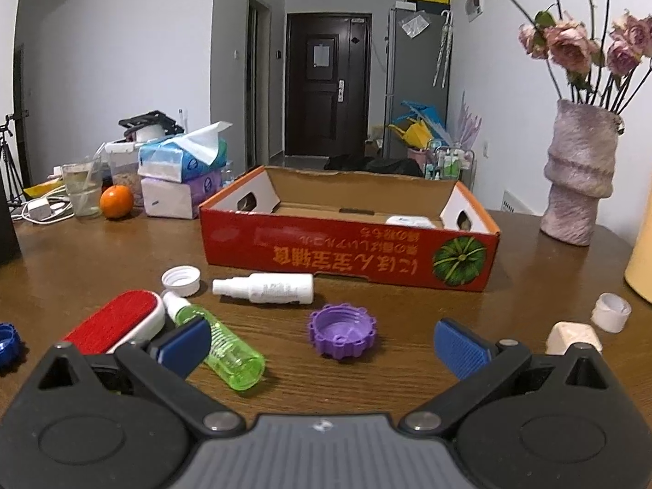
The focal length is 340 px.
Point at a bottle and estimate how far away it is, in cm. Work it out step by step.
Pixel: (260, 288)
Edge pixels: (212, 287), (313, 288)
Span in pixels = √((313 - 212)² + (288 - 287)²) = 101 px
True span ≈ 9.7 cm
Distance from the camera = focal length × true span / span in pixels = 340 × 9.7 / 101 = 32.7 cm
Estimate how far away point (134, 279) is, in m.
0.351
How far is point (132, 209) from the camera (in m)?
0.537
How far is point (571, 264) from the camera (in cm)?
41.1
